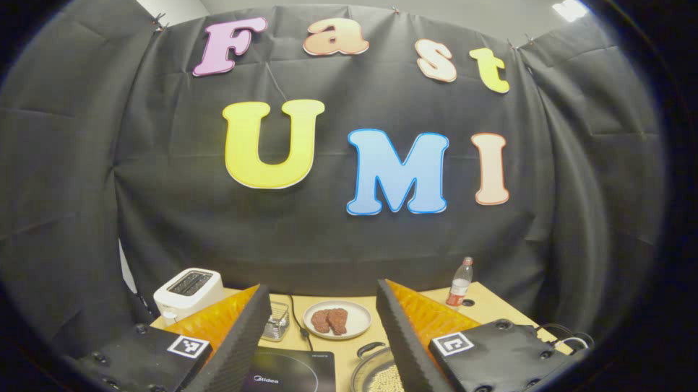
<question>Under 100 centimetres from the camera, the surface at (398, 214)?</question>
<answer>Yes</answer>
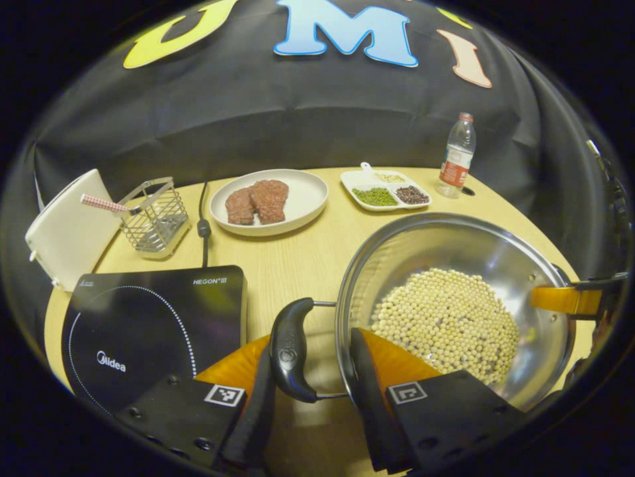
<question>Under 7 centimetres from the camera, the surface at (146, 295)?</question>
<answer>No</answer>
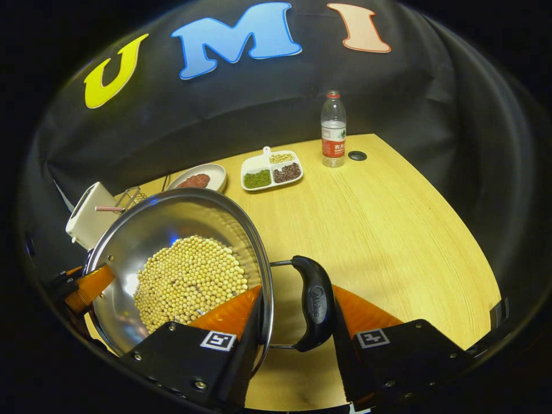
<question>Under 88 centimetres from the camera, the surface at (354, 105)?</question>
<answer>Yes</answer>
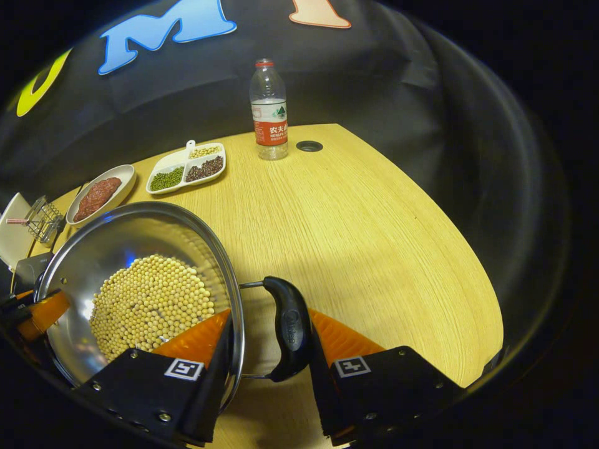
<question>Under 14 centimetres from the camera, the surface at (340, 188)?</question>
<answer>No</answer>
